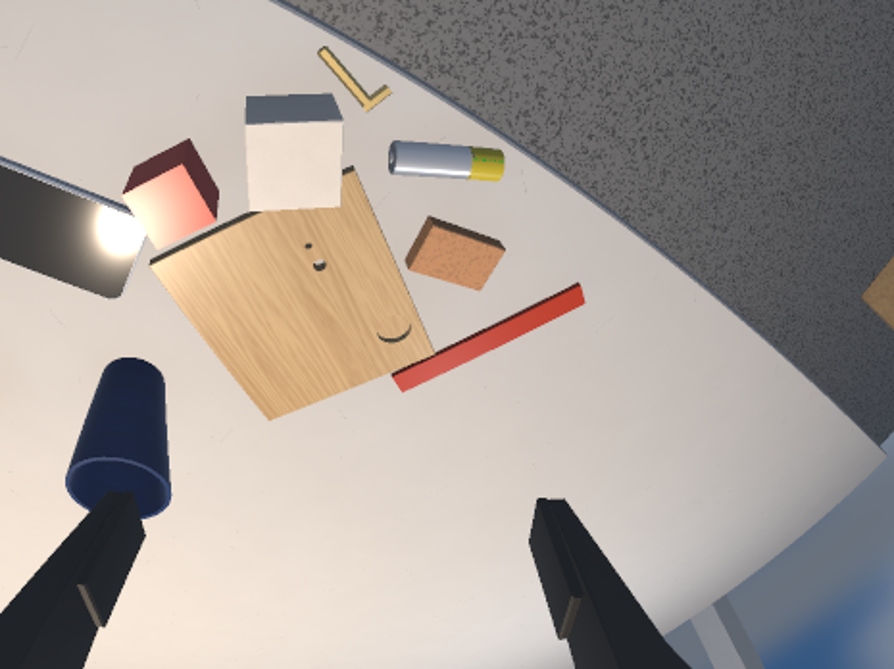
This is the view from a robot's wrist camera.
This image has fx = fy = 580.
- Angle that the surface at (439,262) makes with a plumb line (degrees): 90
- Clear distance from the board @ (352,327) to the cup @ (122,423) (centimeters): 4.9
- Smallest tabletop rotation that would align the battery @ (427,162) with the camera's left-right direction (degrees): 12
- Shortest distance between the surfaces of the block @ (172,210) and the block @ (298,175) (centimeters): 2.1
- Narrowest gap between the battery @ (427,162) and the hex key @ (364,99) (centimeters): 2.3
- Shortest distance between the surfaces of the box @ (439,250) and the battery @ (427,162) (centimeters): 3.3
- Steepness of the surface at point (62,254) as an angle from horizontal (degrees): 0
